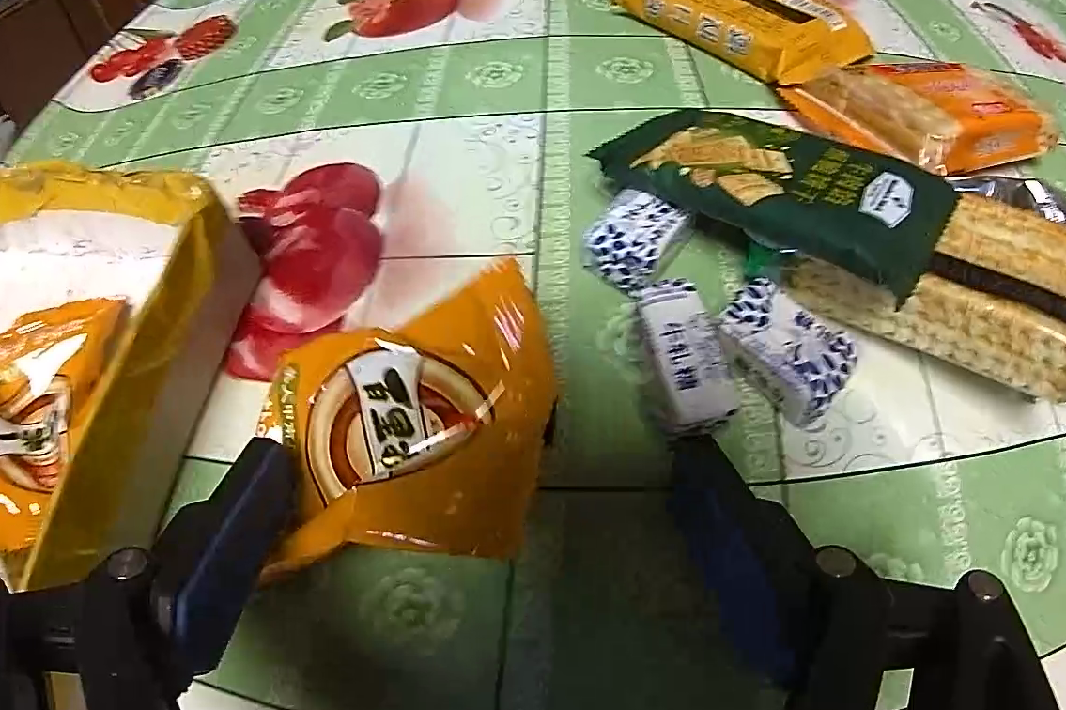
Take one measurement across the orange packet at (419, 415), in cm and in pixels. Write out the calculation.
Physical size ≈ 6.1 cm
Edges: (259, 431), (552, 403)
Apparent size = sqrt((552 - 259)^2 + (431 - 403)^2) = 294 px
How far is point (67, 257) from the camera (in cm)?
19.0
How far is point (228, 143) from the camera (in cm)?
22.4
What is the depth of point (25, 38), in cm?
97.6
